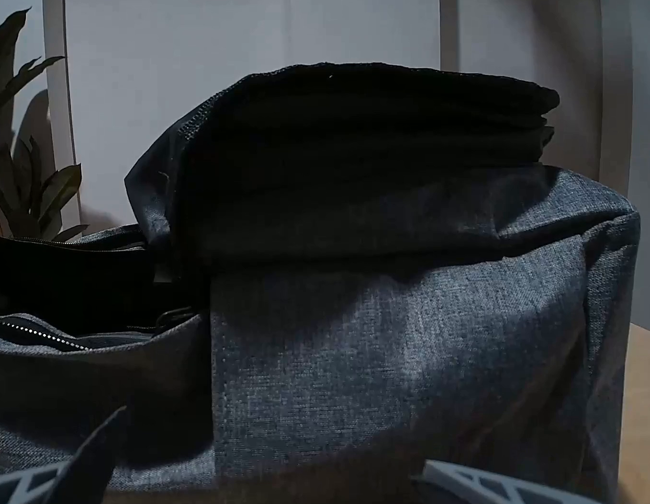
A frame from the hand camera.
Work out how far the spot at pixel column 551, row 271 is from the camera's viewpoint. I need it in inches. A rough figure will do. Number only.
7
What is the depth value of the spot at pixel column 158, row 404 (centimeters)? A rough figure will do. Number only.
15
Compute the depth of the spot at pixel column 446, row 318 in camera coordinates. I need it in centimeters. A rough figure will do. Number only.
16
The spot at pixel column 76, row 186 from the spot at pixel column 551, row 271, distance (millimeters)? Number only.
1543
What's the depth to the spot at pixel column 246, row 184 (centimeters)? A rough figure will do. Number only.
16
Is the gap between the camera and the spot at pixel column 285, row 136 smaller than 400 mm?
yes
